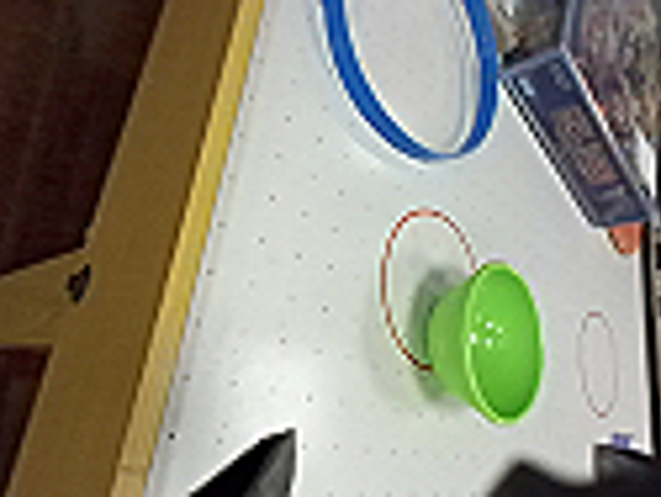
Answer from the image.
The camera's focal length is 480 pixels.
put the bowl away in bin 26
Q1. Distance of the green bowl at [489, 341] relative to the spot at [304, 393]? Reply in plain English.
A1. Going straight from the spot at [304, 393] to the green bowl at [489, 341] covers 17.8 cm.

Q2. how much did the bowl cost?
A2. can't tell from the photo.

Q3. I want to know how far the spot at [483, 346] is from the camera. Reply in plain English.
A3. The distance between the lens and the spot at [483, 346] is 37.9 cm.

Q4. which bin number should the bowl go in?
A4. bin 26

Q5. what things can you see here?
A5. there's a green bowl, a blue ring-shaped thing, a dark box and a white dotted surface with a wooden edge.

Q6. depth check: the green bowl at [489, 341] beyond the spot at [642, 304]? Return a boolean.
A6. false

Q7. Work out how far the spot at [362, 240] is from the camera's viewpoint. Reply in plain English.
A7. The distance from the camera to the spot at [362, 240] is 32.0 cm.

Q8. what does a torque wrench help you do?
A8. it helps you tighten a bolt to a set amount of torque.

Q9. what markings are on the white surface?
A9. it has rows of small dark dots and thin reddish circles.

